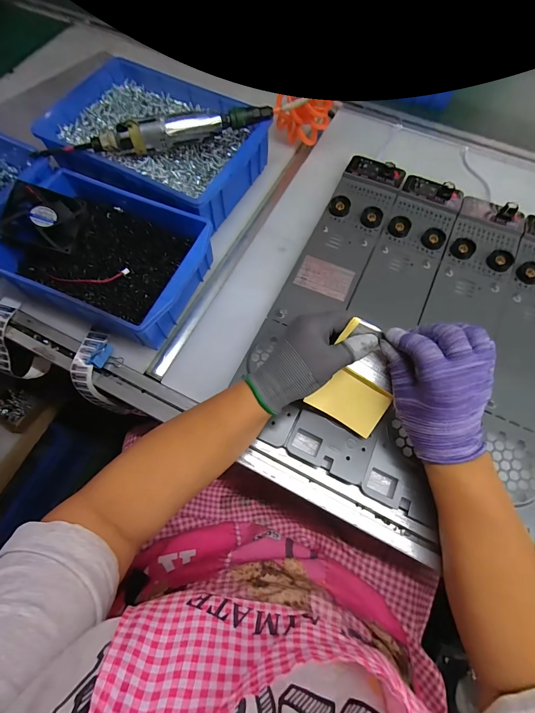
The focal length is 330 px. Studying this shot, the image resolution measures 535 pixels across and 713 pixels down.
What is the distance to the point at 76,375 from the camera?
42.4 cm

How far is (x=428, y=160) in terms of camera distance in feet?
1.776

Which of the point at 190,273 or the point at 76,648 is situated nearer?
the point at 76,648

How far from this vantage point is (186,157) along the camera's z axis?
0.491 metres

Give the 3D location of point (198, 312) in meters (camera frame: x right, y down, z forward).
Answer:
(-0.099, -0.062, 0.473)

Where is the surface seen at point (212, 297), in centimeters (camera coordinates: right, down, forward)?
(-8.0, -8.5, 48.2)

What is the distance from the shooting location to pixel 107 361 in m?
0.428

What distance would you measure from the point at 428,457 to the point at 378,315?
19.4 cm

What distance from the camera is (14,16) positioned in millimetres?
693

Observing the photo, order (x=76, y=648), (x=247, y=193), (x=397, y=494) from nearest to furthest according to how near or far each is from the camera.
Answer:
(x=76, y=648), (x=397, y=494), (x=247, y=193)

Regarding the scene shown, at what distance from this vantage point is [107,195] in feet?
1.461

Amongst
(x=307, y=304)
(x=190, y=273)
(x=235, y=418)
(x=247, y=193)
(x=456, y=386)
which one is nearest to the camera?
(x=456, y=386)

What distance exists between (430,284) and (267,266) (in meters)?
0.229

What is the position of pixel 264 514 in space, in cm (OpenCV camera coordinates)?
(-0.4, 25.2, 52.8)

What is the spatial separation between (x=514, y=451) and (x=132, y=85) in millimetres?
748

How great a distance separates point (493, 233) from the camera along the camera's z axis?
1.572ft

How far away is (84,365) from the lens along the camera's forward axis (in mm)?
426

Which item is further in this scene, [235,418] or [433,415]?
[235,418]

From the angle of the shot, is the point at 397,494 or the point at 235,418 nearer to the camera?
the point at 235,418

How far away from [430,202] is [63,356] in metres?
0.569

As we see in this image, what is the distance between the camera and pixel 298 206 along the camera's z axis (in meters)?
0.518

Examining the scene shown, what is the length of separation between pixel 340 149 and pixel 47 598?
664 millimetres

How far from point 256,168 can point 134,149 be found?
0.180 m
